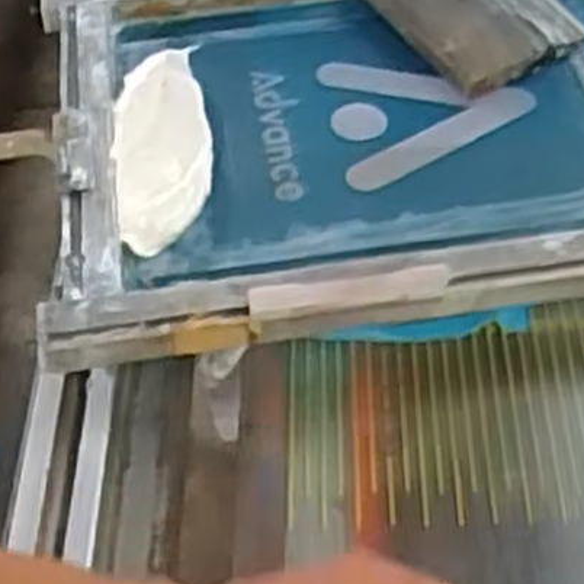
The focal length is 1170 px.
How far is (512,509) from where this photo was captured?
0.706m

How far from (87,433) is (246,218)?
0.176m

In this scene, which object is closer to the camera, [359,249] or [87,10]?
[359,249]

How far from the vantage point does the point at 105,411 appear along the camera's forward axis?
2.403ft

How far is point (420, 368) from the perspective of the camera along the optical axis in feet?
2.528

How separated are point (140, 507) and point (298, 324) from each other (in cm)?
14.8

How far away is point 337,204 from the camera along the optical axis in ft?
2.631

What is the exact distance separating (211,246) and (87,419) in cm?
13.6

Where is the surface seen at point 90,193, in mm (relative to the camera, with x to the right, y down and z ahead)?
(-133, -65, 769)

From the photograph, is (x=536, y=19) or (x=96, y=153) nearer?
(x=96, y=153)

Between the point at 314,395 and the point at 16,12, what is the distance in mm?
1524

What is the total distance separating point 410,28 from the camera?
2.897 feet

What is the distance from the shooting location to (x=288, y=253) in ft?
2.533

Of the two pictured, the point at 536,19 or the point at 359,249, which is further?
the point at 536,19

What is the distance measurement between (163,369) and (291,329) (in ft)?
0.297

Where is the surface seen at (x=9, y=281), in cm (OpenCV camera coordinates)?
(-42.8, -1.8, 177.7)

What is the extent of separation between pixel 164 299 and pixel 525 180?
0.268 m

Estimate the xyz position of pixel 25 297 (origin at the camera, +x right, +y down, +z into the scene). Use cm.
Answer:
(-40.4, 0.6, 178.0)

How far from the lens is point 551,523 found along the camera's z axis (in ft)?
2.291

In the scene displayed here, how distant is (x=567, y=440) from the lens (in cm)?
72.9

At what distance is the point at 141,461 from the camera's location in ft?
2.426
